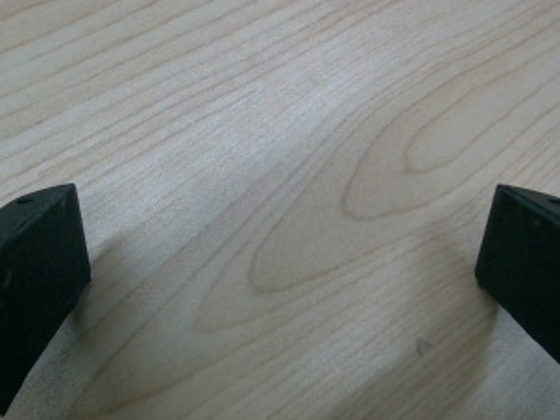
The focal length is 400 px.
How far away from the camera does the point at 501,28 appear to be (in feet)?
0.426

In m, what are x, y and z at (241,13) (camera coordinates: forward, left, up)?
(0.125, 0.012, 0.062)

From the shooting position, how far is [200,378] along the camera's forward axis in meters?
0.085

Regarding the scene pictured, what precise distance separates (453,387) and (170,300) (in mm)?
65

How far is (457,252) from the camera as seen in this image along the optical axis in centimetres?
10.0

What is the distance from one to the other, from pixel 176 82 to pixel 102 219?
0.045 meters

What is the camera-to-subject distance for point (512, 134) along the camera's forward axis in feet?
0.377

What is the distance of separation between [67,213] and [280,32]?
0.278ft

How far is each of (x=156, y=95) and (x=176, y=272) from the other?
5.2 centimetres

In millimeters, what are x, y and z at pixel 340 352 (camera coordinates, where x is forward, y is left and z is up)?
(90, -13, -32)

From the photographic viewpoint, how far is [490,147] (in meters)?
0.113

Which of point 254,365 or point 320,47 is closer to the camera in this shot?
point 254,365

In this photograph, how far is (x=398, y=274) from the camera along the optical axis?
9.7 centimetres

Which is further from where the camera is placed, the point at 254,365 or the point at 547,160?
the point at 547,160

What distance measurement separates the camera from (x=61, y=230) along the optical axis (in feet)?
0.235

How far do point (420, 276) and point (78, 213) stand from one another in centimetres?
7.8

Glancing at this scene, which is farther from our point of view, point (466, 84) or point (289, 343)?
point (466, 84)

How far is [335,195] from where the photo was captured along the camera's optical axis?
10.4 cm

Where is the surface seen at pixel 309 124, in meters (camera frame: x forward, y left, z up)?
(0.111, -0.008, 0.023)

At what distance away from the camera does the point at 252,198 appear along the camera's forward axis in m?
0.102

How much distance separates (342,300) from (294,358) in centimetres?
1.7
